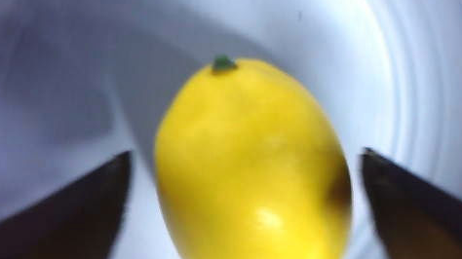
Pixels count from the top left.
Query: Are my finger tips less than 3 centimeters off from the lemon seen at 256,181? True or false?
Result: True
